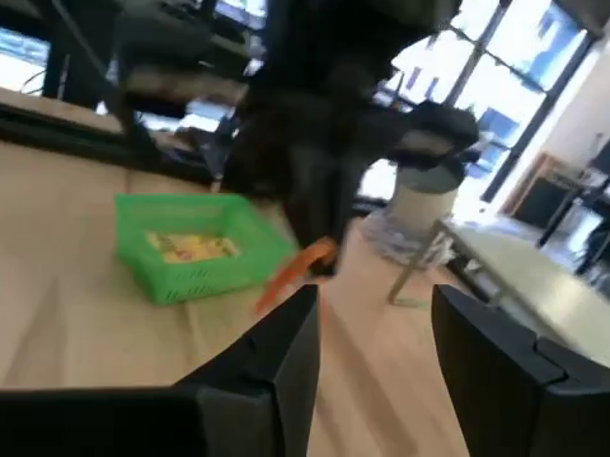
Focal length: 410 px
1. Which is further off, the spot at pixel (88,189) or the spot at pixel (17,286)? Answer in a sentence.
Given the spot at pixel (88,189) and the spot at pixel (17,286), the farther one from the lens is the spot at pixel (88,189).
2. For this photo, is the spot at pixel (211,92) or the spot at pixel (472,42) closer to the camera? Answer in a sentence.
Measured from the camera, the closer of the spot at pixel (211,92) and the spot at pixel (472,42) is the spot at pixel (211,92).
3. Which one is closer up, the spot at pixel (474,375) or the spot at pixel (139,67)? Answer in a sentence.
The nearer to the camera, of the spot at pixel (474,375) and the spot at pixel (139,67), is the spot at pixel (474,375).
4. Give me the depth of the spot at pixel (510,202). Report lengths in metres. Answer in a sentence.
The z-distance from the camera to the spot at pixel (510,202) is 4.183 m.
